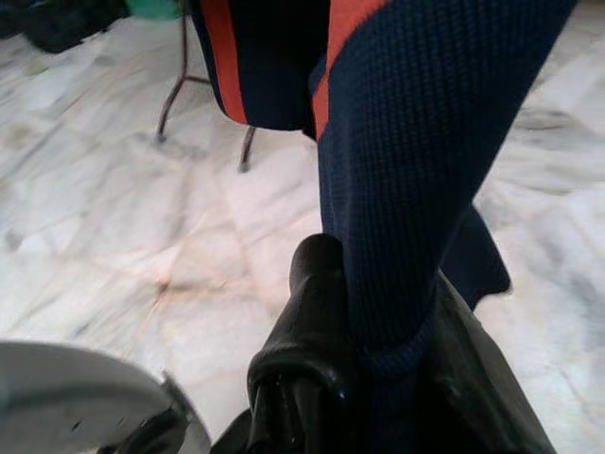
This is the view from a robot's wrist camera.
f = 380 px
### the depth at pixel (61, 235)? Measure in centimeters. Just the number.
107.2

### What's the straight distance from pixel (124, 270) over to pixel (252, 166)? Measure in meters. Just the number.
0.429

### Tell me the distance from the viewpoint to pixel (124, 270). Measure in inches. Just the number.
37.4

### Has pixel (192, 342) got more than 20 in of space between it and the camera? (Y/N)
Y

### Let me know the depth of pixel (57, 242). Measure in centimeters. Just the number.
105.8

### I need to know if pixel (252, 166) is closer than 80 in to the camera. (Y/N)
Y

